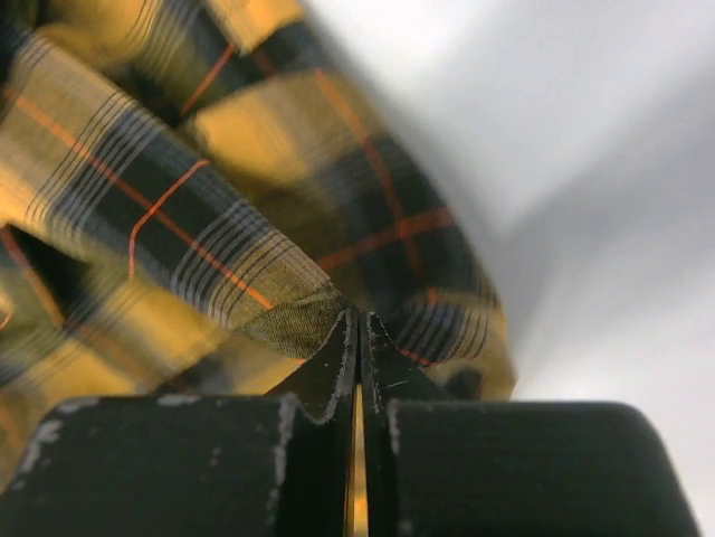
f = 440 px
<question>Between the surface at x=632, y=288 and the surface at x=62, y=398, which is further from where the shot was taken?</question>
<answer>The surface at x=62, y=398</answer>
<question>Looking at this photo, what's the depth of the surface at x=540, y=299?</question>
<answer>20.5 cm</answer>
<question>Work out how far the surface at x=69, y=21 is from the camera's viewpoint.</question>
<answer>20.3 cm</answer>
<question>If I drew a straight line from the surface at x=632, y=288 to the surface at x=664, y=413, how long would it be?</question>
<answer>6.6 cm</answer>
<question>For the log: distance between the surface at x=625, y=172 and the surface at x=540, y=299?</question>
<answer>6.5 cm</answer>
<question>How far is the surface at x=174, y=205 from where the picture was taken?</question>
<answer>18.3 cm</answer>
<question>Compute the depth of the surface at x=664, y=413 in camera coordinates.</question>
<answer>20.5 cm</answer>
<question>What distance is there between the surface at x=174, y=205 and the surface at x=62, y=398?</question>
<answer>18.4 cm</answer>
